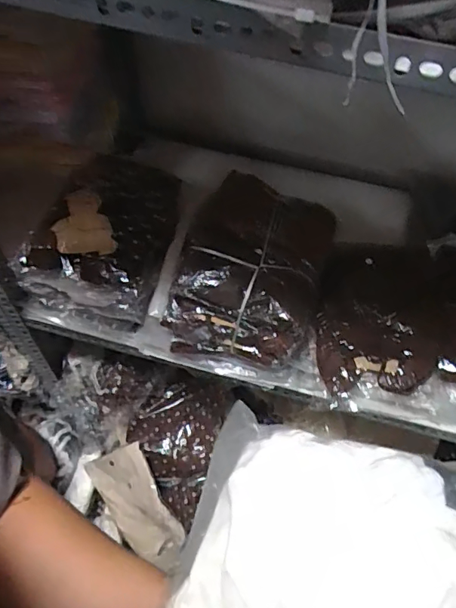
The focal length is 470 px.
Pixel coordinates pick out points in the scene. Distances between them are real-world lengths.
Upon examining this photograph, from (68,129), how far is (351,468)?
3.471 ft

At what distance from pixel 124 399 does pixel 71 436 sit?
290 mm

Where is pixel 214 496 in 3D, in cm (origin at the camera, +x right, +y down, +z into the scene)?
(-0.9, 13.7, 34.9)

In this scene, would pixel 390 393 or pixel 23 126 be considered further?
pixel 23 126

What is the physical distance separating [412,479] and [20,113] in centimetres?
110.9

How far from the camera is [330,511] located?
0.973 feet

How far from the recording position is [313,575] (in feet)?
0.89

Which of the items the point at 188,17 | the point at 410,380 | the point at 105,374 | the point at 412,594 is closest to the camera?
the point at 412,594

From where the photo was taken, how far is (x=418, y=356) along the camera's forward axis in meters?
0.79

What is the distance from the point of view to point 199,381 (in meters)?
1.17

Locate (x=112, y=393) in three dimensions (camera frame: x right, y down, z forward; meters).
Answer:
(-0.242, 0.186, 1.029)

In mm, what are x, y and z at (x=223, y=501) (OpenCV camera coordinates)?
(-2, 137, 340)

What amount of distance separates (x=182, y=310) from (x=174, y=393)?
41.4cm

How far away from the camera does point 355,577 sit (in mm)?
258

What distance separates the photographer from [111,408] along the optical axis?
42.10 inches

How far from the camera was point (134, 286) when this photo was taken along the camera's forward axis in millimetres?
848

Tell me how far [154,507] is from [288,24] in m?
1.03

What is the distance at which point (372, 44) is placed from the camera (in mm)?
323

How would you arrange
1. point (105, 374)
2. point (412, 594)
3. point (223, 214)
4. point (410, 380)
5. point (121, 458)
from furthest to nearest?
point (121, 458)
point (105, 374)
point (223, 214)
point (410, 380)
point (412, 594)

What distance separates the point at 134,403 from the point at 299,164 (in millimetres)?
840

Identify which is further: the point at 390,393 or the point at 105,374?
the point at 105,374

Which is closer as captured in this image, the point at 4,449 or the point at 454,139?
the point at 4,449

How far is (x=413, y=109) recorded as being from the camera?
48.77 inches
